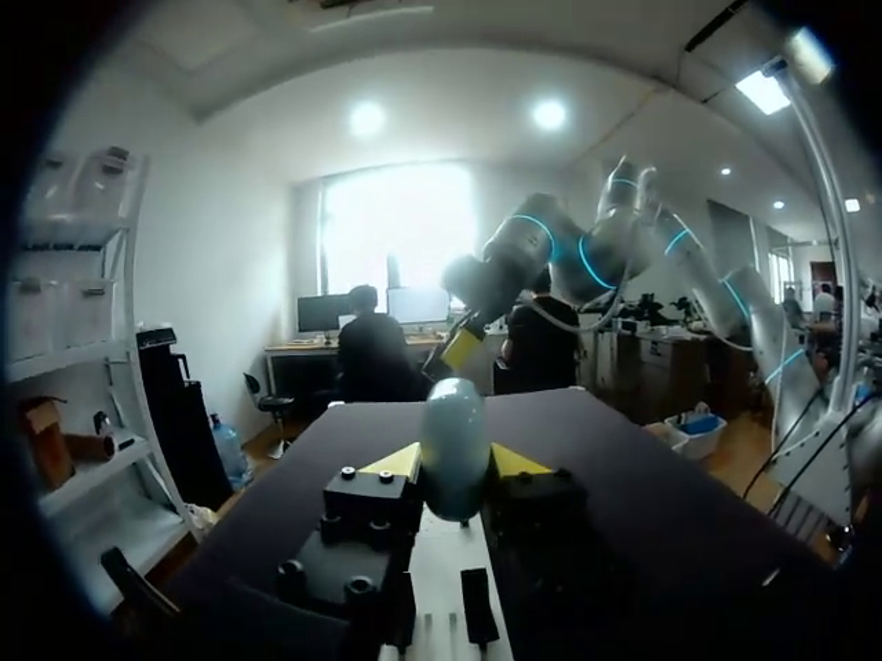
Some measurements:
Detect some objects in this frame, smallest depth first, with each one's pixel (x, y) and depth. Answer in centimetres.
1. blue water bottle: [237, 468], 125.8 cm
2. black office chair: [279, 408], 168.4 cm
3. wooden desk: [314, 364], 252.5 cm
4. computer monitor: [314, 313], 255.7 cm
5. computer monitor: [405, 305], 258.7 cm

